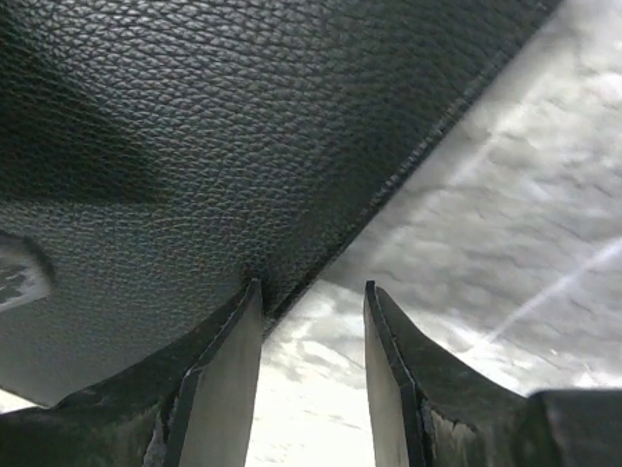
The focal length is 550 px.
### Of pixel 279,330 and pixel 510,22, which one is farther from the camera?
pixel 279,330

### which is nearer, pixel 252,162 or pixel 560,15
pixel 560,15

### Depth of pixel 329,82 from the viewer?
about 11.8 cm

### how about pixel 245,75, is it farther than 30 cm from the camera
no

### Tell me if pixel 509,206 is beyond 30 cm from the camera.
no

